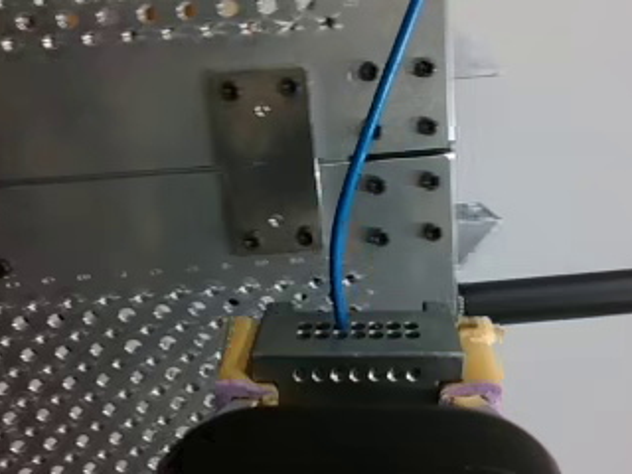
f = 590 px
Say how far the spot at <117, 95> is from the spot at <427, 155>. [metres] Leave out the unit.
0.167
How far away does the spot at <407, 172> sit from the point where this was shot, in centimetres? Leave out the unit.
32.8
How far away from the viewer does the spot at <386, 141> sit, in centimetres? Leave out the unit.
32.4
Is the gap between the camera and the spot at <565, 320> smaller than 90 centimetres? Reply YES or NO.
YES
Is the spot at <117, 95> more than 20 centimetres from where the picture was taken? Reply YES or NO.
YES
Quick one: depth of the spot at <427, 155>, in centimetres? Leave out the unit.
32.7
